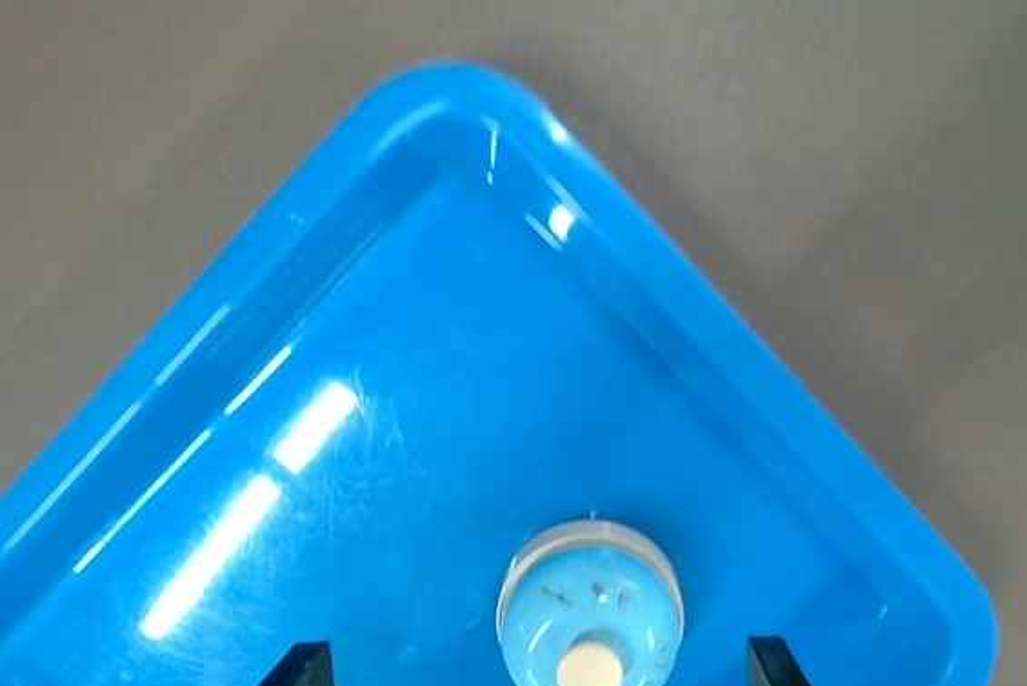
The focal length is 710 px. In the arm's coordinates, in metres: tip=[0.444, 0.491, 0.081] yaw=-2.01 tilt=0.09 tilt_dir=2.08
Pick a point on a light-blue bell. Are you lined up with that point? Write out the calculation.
Light-blue bell: pixel (591, 621)
Where the gripper would land: (561, 540)
Error right in the image ≈ 0.010 m
Error up in the image ≈ -0.019 m
Image right, in the arm's axes = (cos(yaw), sin(yaw)) = (cos(-2.01), sin(-2.01)) = (-0.425, -0.905)
Image up, in the arm's axes = (-sin(yaw), cos(yaw)) = (0.905, -0.425)
Move = error right × image right + error up × image up = 0.010 × (-0.425, -0.905) + (-0.019) × (0.905, -0.425) = (-0.021, -0.001) m
New position = tip + move = (0.444, 0.491) + (-0.021, -0.001) = (0.423, 0.490) m
Length of the move = √((-0.021)² + (-0.001)²) = 0.021 m
Lined up (within 0.02 m)? 0.021 ≥ 0.02, so no
